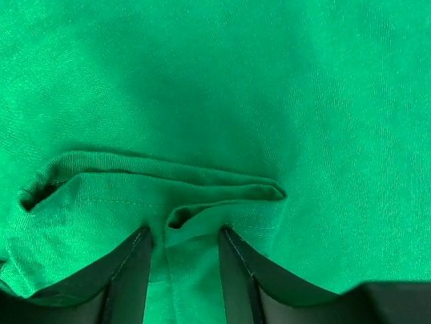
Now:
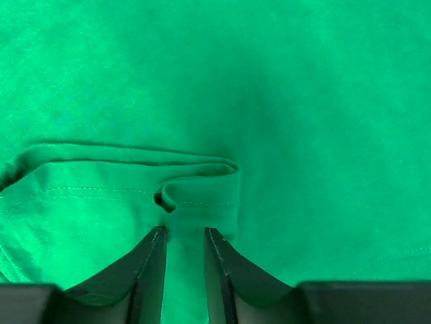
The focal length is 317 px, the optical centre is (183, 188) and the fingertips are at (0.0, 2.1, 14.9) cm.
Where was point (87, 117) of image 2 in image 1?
[133, 125]
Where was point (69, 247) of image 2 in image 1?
[87, 260]
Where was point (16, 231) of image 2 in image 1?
[32, 243]
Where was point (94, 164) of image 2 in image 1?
[133, 178]
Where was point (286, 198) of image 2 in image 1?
[326, 222]
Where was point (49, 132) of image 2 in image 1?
[85, 137]
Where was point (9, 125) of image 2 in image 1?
[38, 125]
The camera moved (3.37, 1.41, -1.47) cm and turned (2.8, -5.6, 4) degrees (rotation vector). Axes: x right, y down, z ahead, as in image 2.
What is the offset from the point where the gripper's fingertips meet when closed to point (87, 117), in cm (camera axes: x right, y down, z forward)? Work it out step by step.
In image 1: (133, 125)
Lens distortion: small
Without the rotation = (133, 125) rotated by (-2.8, 5.6, -4) degrees = (161, 144)
Parallax in x = 161 - 87 = 74 px
Pixels from centre = 161 - 183 = -22 px
Depth = (focal length * move right - pixels from centre * move ahead) / parallax = (317 * 3.37 - (-22) * (-1.47)) / 74 = (1068.29 - 32.34) / 74 = 1035.95 / 74 = 14.0 cm
Right of the camera = (x - centre x) * depth / focal length = (87 - 183) * 14.0 / 317 = -4.2 cm
Down from the camera = (y - centre y) * depth / focal length = (117 - 188) * 14.0 / 317 = -3.1 cm
From the fingertips = (right, down, depth) - fingertips = (-4.2, -3.1, 14.0) - (0.0, 2.1, 14.9) = (-4.2, -5.2, -0.9) cm
Is that point where the fingertips would close? no
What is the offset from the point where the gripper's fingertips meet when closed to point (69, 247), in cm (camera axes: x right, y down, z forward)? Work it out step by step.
In image 1: (87, 260)
Lens distortion: small
Without the rotation = (87, 260) rotated by (-2.8, 5.6, -4) degrees = (125, 280)
Parallax in x = 125 - 69 = 56 px
Pixels from centre = 125 - 183 = -58 px
Depth = (focal length * move right - pixels from centre * move ahead) / parallax = (317 * 3.37 - (-58) * (-1.47)) / 56 = (1068.29 - 85.26) / 56 = 983.03 / 56 = 17.6 cm
Right of the camera = (x - centre x) * depth / focal length = (69 - 183) * 17.6 / 317 = -6.3 cm
Down from the camera = (y - centre y) * depth / focal length = (247 - 188) * 17.6 / 317 = 3.3 cm
From the fingertips = (right, down, depth) - fingertips = (-6.3, 3.3, 17.6) - (0.0, 2.1, 14.9) = (-6.3, 1.2, 2.7) cm
Is that point where the fingertips would close? no
